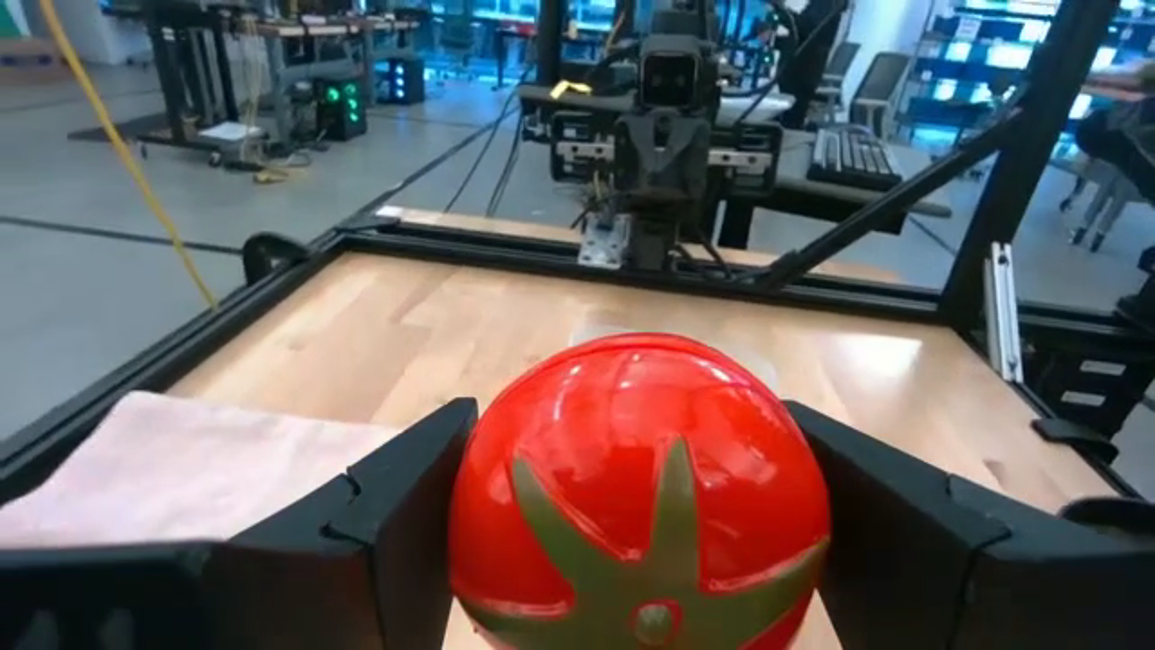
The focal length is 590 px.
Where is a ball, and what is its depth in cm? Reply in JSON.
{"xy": [482, 515], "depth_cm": 7.1}
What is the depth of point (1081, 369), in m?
0.660
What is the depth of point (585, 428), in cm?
7.1
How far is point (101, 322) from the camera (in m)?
1.919
